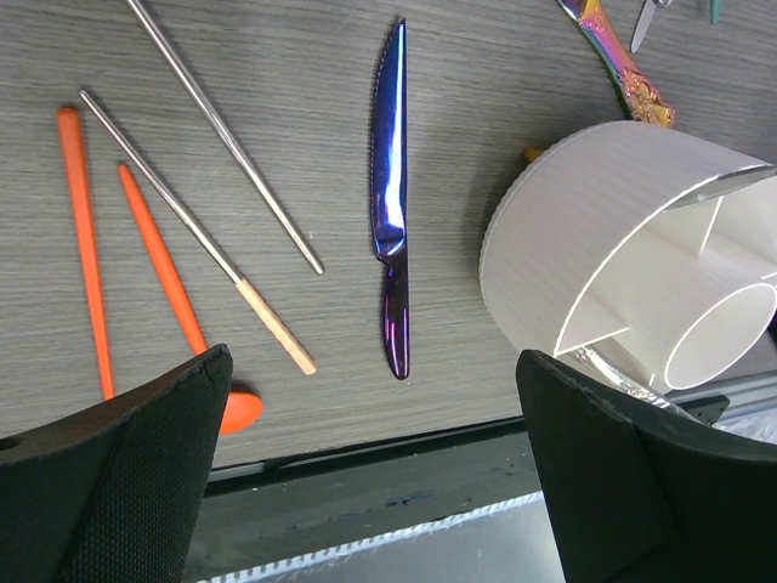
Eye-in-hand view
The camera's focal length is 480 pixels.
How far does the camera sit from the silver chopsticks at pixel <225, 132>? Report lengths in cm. approx. 20.2 centimeters
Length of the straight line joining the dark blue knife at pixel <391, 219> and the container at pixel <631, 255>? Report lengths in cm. approx. 12.0 centimeters
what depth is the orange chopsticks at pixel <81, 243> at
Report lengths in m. approx. 0.205 meters
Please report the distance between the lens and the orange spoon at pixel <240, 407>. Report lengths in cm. approx. 28.3 centimeters
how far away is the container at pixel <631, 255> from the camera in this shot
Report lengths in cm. approx. 22.9 centimeters
